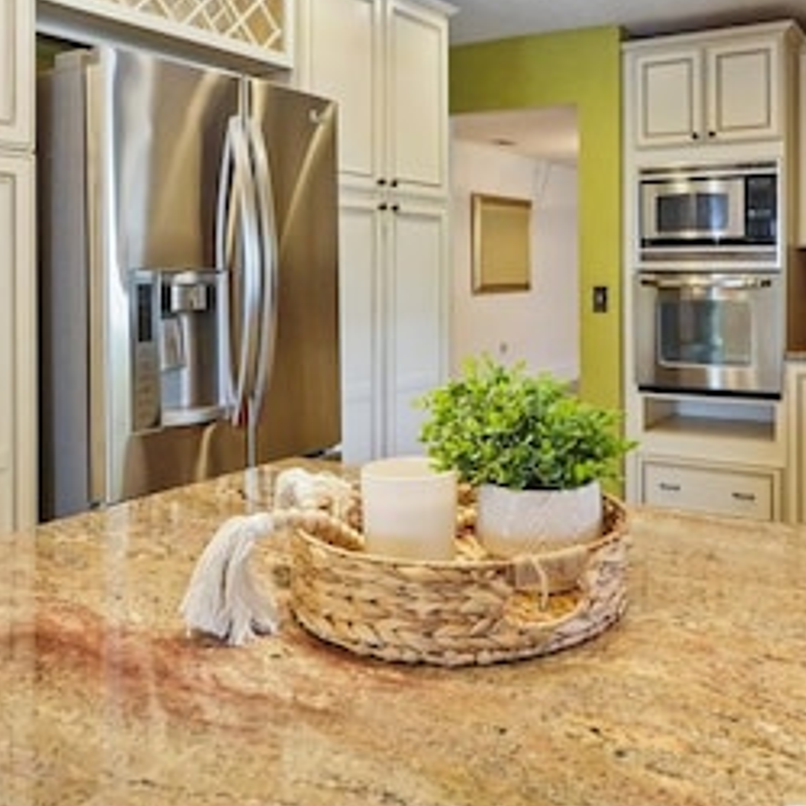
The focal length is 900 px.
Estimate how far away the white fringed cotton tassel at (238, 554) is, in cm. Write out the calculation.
Edges: (328, 472), (203, 637)
Physical size ≈ 18.5 cm
Apparent size = √((328 − 203)² + (637 − 472)²) = 207 px
Distance = focal length × physical size ÷ apparent size = 900 × 18.5 ÷ 207 = 80.4 cm
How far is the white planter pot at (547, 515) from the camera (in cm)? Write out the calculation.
Edges: (476, 521), (604, 518)
Physical size ≈ 11.8 cm
Apparent size = √((604 − 476)² + (521 − 518)²) = 128 px
Distance = focal length × physical size ÷ apparent size = 900 × 11.8 ÷ 128 = 83.0 cm
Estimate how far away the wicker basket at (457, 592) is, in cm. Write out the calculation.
Edges: (279, 594), (628, 581)
Physical size ≈ 29.5 cm
Apparent size = √((628 − 279)² + (594 − 581)²) = 349 px
Distance = focal length × physical size ÷ apparent size = 900 × 29.5 ÷ 349 = 76.1 cm
